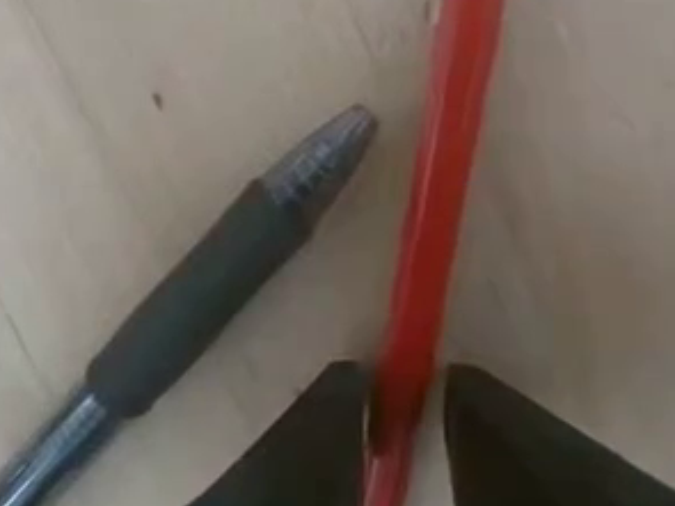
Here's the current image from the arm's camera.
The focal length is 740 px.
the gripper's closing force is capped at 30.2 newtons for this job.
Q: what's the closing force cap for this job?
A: the closing force is capped at 30.2 newtons.
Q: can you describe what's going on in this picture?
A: a dark pen with a grip lies diagonally on a pale, wood-like surface. to its right there's a long, shiny red stick-shaped object, with its lower part between two dark gripper fingers at the bottom.
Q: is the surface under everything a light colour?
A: yes, the surface is a pale, light colour.
Q: Estimate the distance that separates point (600, 301) and the red pencil at (449, 127). Answer in inches. Tell me briefly.
A: About 1.3 inches, straight-line.
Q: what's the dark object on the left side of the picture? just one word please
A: pen
Q: Tell me the distance from the viewpoint to point (323, 165). Answer in inches. Tell me briefly.
A: Around 4.1 inches.
